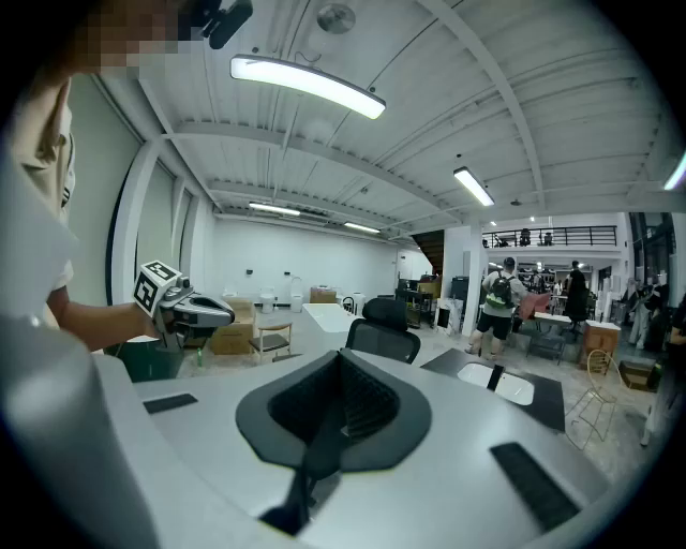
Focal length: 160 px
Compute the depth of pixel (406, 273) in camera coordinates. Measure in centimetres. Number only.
594.0
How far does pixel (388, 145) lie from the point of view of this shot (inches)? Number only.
68.1
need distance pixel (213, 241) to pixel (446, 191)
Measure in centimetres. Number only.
593.5
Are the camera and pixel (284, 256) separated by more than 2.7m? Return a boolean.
true
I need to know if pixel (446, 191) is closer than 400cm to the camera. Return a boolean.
true
